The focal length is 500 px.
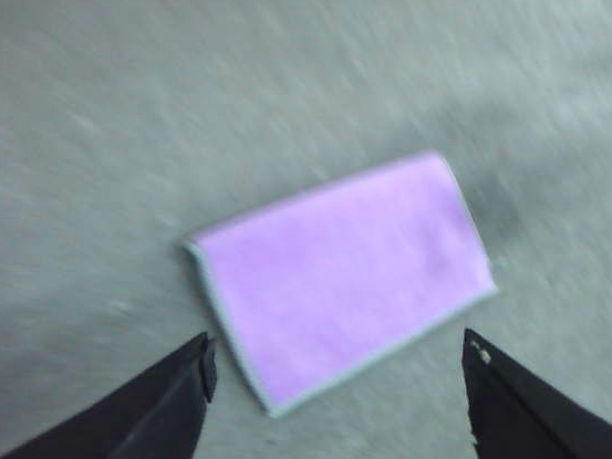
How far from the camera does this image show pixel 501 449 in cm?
10.1

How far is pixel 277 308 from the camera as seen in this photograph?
34.7 centimetres

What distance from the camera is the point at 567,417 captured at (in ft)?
0.281

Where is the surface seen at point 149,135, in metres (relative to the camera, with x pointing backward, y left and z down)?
(-0.386, 0.116, -0.071)

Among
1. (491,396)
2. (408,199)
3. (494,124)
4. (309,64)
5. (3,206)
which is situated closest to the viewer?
(491,396)

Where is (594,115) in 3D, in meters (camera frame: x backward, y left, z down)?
(-0.570, -0.337, -0.133)

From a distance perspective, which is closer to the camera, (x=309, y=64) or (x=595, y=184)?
(x=309, y=64)

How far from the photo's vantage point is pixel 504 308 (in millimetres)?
418

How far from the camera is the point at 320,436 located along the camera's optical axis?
33.1 centimetres

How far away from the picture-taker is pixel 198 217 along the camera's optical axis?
371mm

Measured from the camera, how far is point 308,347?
13.63 inches

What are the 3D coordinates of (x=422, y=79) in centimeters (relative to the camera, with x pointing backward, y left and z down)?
(-50.5, -11.8, -15.3)

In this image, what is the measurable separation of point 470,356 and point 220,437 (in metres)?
0.237

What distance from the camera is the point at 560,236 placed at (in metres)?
0.473

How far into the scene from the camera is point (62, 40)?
0.396 meters

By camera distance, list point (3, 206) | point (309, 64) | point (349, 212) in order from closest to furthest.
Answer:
point (3, 206) → point (349, 212) → point (309, 64)

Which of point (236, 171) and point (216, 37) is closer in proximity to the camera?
point (236, 171)

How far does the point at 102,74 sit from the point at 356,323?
26.9 cm

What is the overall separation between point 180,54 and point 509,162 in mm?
325

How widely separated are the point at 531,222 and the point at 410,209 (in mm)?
137

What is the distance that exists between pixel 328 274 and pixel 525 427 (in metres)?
0.281

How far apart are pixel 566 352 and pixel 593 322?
0.161 ft

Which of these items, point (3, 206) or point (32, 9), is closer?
point (3, 206)
